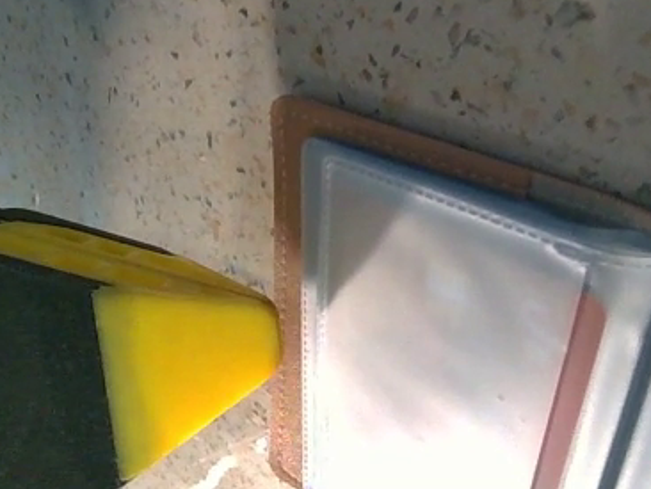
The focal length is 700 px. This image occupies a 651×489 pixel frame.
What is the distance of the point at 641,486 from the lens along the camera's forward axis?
9.9 centimetres

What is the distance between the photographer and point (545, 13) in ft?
0.329

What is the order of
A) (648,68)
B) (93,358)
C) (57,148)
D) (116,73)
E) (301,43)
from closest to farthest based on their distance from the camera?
(648,68) → (93,358) → (301,43) → (116,73) → (57,148)

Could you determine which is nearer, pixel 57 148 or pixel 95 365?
pixel 95 365

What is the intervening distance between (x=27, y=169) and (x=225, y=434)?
0.430 feet

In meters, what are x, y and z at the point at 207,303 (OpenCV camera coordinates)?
(-0.022, 0.011, 0.130)

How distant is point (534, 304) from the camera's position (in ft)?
0.336

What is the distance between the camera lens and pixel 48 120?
24.0 centimetres

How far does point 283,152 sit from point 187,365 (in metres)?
0.052

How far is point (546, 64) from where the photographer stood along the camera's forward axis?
0.103 m

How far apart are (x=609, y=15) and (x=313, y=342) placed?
0.087 metres

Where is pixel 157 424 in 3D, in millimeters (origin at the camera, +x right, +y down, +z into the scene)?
(-30, 32, 124)

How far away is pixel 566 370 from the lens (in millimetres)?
102

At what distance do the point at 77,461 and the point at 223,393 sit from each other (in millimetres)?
28

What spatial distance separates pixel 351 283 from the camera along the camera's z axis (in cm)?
13.2

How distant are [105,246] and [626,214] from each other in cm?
10.5

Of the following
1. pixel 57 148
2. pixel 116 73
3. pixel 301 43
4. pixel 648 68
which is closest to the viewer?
pixel 648 68

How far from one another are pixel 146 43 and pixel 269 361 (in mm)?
91

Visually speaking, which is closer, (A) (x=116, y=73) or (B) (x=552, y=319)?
(B) (x=552, y=319)

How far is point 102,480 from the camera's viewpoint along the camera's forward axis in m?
0.121

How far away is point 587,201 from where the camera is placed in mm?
103

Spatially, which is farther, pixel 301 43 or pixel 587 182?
pixel 301 43

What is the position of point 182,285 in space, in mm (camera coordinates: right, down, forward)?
(-27, 8, 134)
